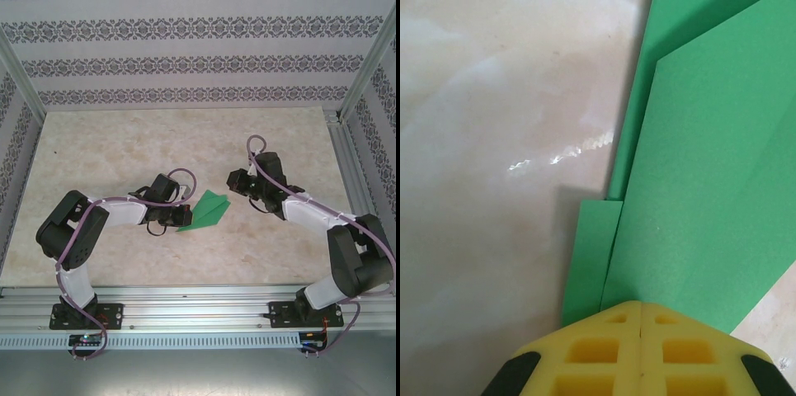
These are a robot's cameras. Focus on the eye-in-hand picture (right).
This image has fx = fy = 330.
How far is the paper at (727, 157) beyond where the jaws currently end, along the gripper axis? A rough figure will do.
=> Approx. 3 cm.
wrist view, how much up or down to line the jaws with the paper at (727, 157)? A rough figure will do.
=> 4 cm up in the wrist view.
